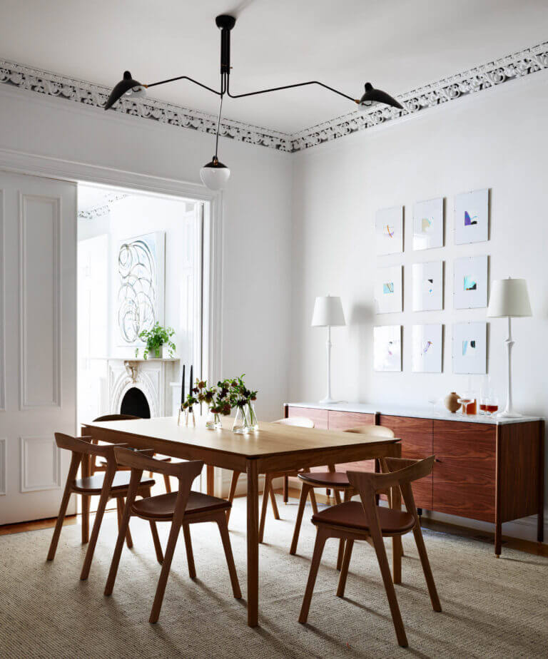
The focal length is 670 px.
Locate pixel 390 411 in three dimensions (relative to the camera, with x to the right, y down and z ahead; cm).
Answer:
(83, 58, 472)

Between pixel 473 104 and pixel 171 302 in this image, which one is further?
pixel 171 302

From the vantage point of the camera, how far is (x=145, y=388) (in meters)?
7.34

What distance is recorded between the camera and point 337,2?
3795 millimetres

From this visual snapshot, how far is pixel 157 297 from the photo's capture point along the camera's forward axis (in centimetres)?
750

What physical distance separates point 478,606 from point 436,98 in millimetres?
3573

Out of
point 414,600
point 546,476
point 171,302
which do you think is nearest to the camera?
point 414,600

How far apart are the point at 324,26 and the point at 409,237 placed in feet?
5.86

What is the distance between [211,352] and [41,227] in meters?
1.71

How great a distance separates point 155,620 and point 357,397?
301 cm

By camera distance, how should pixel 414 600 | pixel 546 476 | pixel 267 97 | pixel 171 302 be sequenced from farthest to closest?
pixel 171 302 > pixel 267 97 > pixel 546 476 > pixel 414 600

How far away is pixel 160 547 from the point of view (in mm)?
3906

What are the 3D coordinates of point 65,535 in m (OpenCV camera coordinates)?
(-1.38, 1.36, 4.41)

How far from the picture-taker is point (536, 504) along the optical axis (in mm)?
4297

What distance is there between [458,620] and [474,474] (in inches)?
51.3

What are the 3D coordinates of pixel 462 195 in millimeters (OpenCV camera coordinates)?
(1365, -976, 4840)

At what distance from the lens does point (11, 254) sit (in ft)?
15.7

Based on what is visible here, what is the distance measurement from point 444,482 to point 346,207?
2.57m

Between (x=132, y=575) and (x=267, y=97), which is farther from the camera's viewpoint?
(x=267, y=97)

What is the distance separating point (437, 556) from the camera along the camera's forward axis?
4016 millimetres

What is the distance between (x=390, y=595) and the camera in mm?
2689

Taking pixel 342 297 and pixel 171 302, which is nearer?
pixel 342 297

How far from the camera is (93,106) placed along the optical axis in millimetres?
5074
